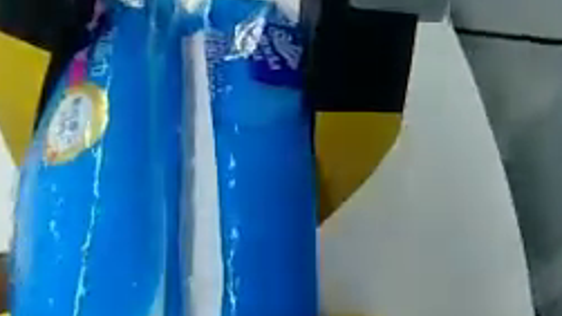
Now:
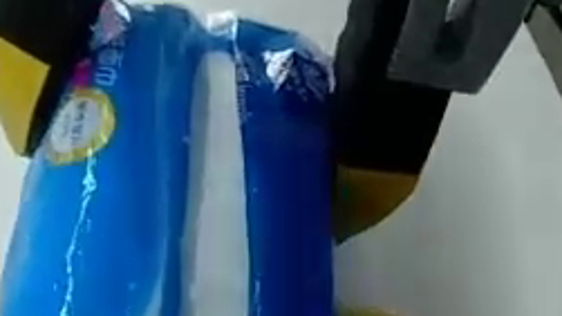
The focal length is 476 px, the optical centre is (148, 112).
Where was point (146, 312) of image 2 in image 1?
moved
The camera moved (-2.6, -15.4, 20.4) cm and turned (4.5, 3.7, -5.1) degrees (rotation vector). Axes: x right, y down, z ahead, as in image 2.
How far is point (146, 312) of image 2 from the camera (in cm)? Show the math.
Same point in image 1: it moved, so can't triangulate
Depth ≈ 7.6 cm
